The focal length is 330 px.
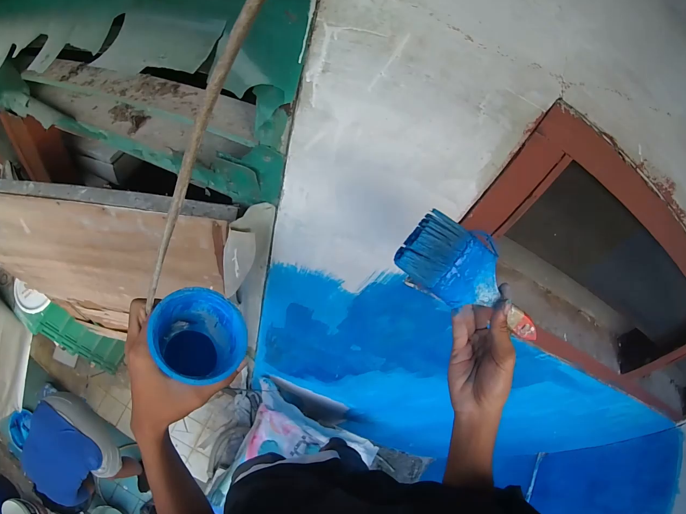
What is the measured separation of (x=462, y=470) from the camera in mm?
329

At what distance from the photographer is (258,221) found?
0.552 metres

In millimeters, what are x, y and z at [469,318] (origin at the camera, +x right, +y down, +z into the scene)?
(133, 63, 325)

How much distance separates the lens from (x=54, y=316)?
3.993 ft

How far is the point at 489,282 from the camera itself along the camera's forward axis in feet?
0.975

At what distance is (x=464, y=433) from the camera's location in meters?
0.319

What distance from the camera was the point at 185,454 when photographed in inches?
71.78

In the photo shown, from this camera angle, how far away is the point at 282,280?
68.9cm

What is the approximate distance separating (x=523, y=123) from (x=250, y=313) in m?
0.853

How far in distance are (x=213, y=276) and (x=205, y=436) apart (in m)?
1.928

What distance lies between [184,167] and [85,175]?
1.178 meters

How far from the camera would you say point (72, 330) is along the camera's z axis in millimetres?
1410

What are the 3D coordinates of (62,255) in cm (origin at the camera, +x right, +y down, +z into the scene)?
(-68.8, -0.7, 60.5)

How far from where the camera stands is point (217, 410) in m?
2.091

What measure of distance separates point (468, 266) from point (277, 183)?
30.0cm

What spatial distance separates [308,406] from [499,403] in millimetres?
1742

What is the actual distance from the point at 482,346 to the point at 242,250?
1.261 feet

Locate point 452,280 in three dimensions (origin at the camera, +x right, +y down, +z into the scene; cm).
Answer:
(10.0, 2.1, 29.0)
